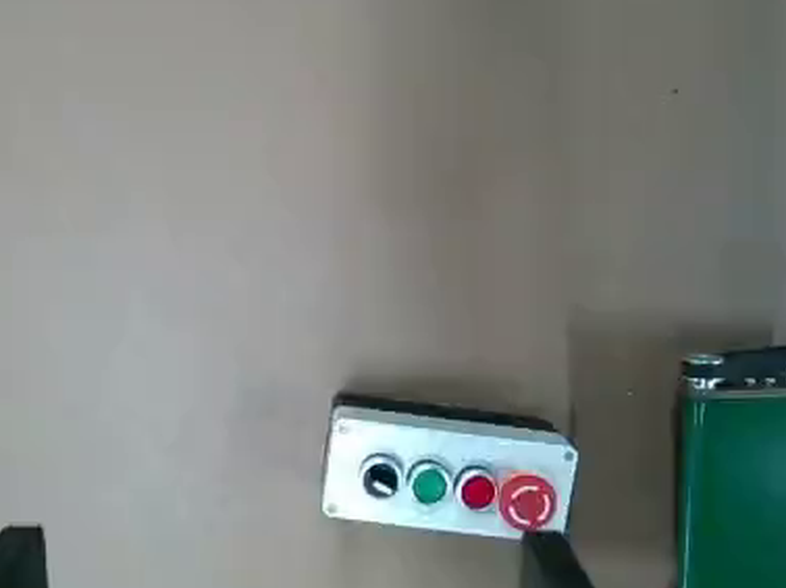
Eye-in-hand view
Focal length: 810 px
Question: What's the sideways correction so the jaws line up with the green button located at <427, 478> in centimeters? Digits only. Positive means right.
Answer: 6.6

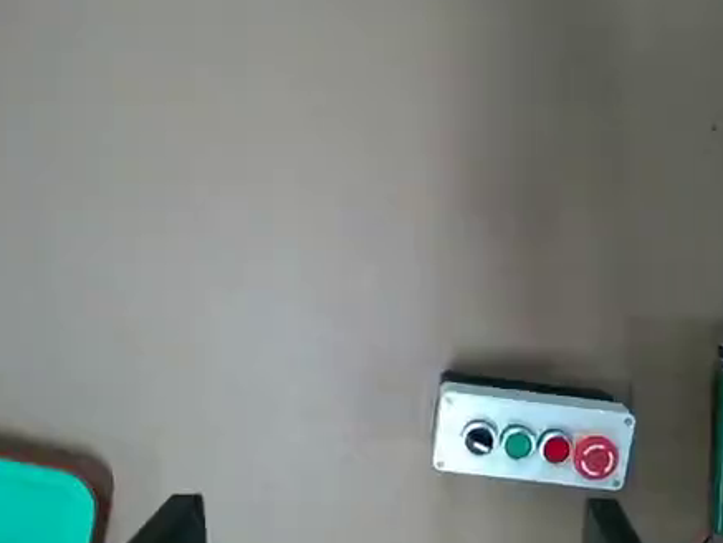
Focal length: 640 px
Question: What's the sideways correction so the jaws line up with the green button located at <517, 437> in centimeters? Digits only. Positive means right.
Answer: 7.3

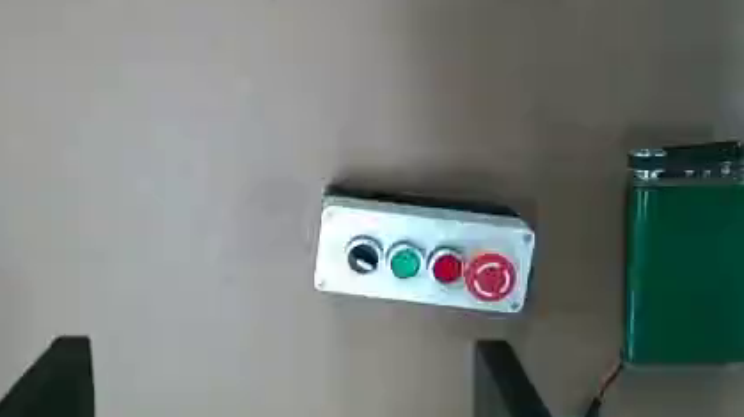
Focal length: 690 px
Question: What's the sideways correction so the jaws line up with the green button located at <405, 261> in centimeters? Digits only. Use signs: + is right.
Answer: 6.5

